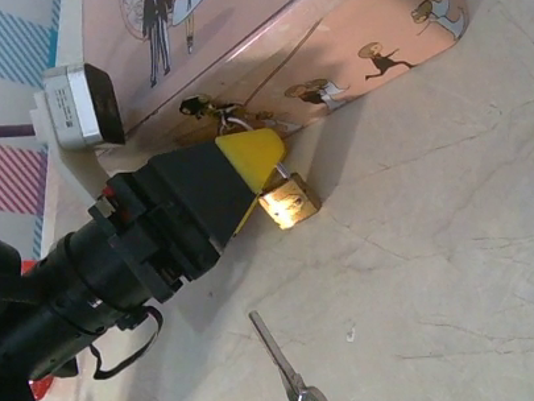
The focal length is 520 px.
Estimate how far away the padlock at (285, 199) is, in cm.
31.4
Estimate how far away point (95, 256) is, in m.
0.252
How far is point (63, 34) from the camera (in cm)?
64.0
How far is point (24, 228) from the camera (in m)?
0.698
